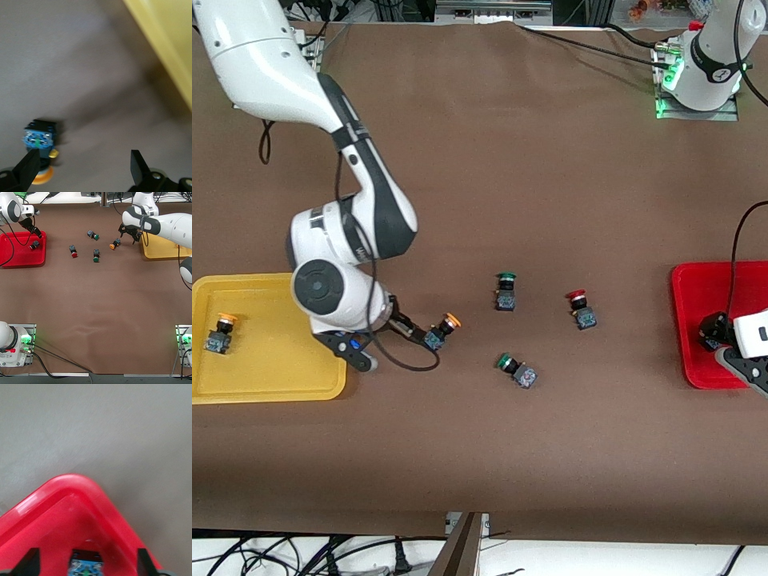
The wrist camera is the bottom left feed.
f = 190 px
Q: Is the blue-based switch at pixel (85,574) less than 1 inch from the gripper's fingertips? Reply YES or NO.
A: NO.
